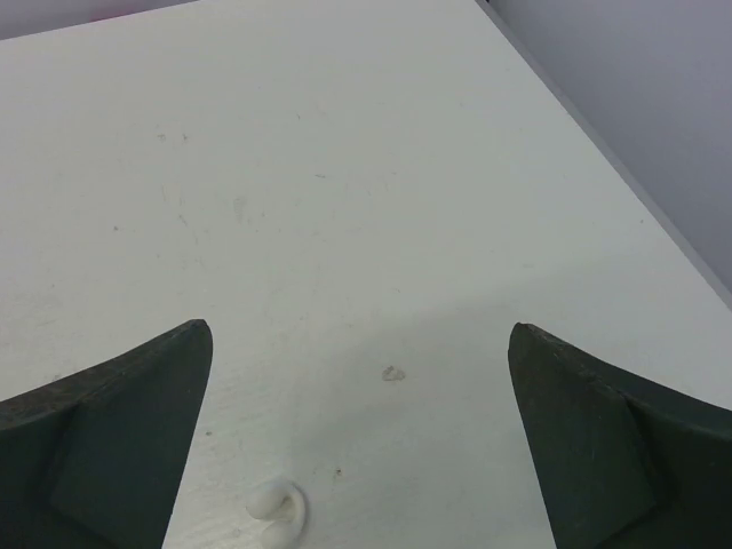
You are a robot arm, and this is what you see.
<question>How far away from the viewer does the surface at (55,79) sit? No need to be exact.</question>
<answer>39 cm, roughly.</answer>
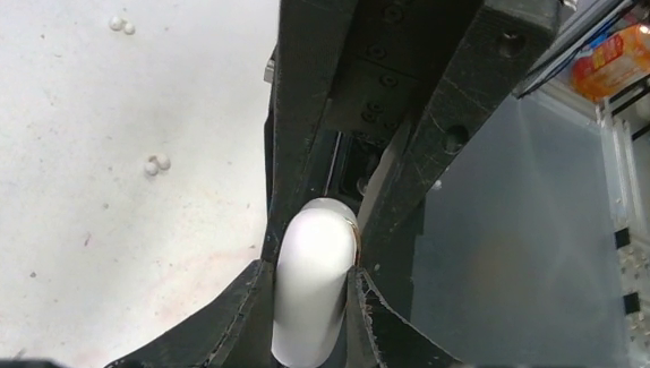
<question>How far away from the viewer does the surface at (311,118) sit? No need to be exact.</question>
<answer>16 cm, roughly.</answer>
